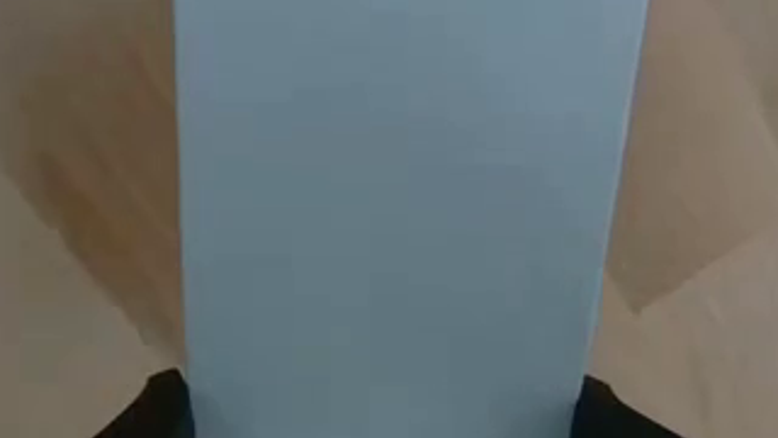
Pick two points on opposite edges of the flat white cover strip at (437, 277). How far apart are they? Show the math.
True span ≈ 5.0 cm
Opposite edges: (183, 277), (601, 277)
Span in the image = 601 − 183 = 418 px
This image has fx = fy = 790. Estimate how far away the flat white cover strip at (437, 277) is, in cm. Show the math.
Depth = focal length × true span ÷ span in the image = 790 × 5.0 ÷ 418 = 9.4 cm
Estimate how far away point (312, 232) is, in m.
0.094
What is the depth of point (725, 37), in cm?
15.8
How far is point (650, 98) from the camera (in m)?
0.160
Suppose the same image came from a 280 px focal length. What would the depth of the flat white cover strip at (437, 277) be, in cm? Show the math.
Depth = focal length × true span ÷ span in the image = 280 × 5.0 ÷ 418 = 3.3 cm
